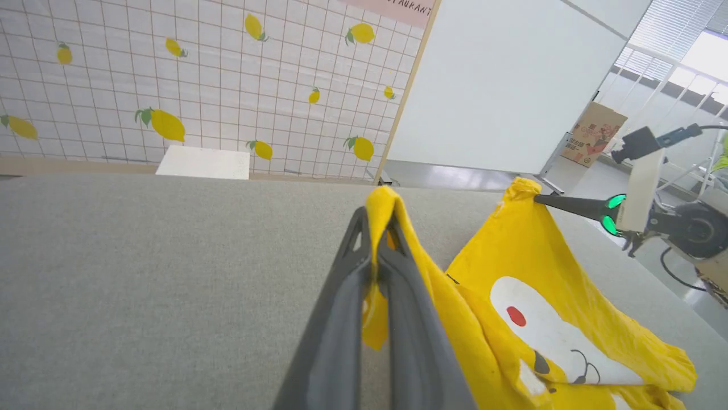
[request] Find the depth of the surface at (x=631, y=390). A rough figure will do.
[reply] The distance between the camera and the surface at (x=631, y=390) comes out to 261 mm.
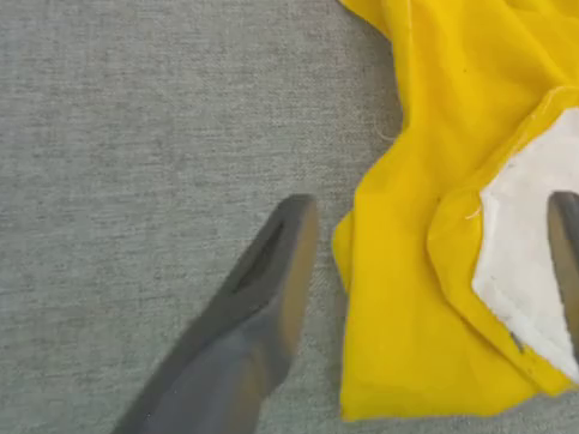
[request] Find the depth of the surface at (x=86, y=325). A rough figure will do.
[reply] The distance between the camera and the surface at (x=86, y=325) comes out to 147 mm.
